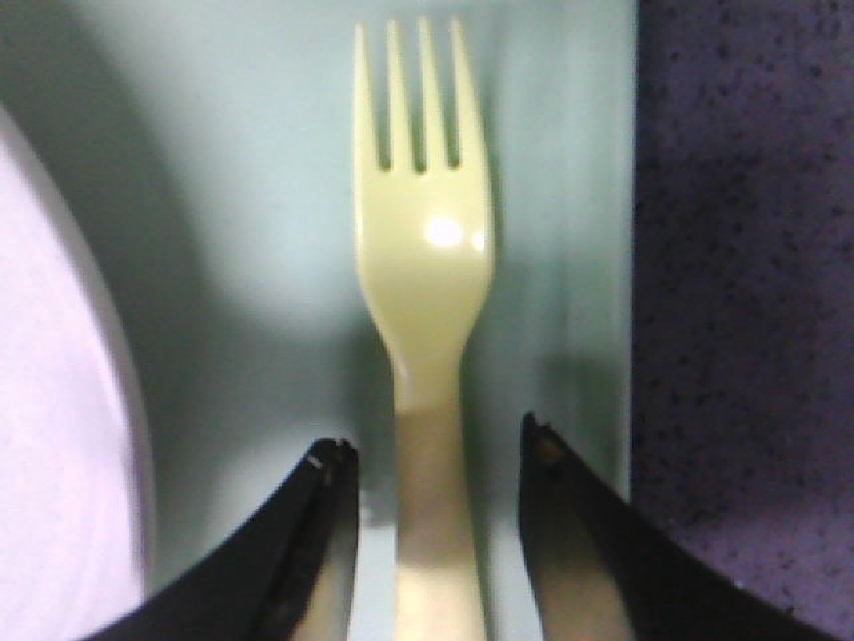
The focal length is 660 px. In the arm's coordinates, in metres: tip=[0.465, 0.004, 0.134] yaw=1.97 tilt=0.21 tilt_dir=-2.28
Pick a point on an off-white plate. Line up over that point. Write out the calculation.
Off-white plate: pixel (75, 526)
Going straight down, the gripper lands at: (442, 467)
Gap right in the picture ≈ -0.077 m
Gap up in the picture ≈ -0.015 m
Picture right, in the arm's axes = (cos(yaw), sin(yaw)) = (cos(1.97), sin(1.97)) = (-0.389, 0.921)
Picture up, in the arm's axes = (-sin(yaw), cos(yaw)) = (-0.921, -0.389)
Move = gap right × picture right + gap up × picture up = -0.077 × (-0.389, 0.921) + (-0.015) × (-0.921, -0.389) = (0.044, -0.065) m
New position = tip + move = (0.465, 0.004) + (0.044, -0.065) = (0.509, -0.061) m
Distance to move = √(0.044² + (-0.065)²) = 0.078 m
Lined up before moving (within 0.02 m)? 0.078 ≥ 0.02, so no
